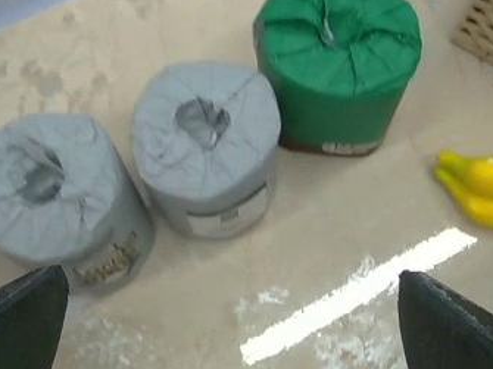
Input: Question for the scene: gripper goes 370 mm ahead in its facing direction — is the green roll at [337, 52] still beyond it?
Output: No
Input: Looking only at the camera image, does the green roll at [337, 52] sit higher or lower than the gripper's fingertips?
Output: The green roll at [337, 52] is higher in the camera image.
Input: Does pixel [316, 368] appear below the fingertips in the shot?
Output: Yes.
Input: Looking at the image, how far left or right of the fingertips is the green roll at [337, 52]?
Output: Roughly 65 mm to the right for the green roll at [337, 52].
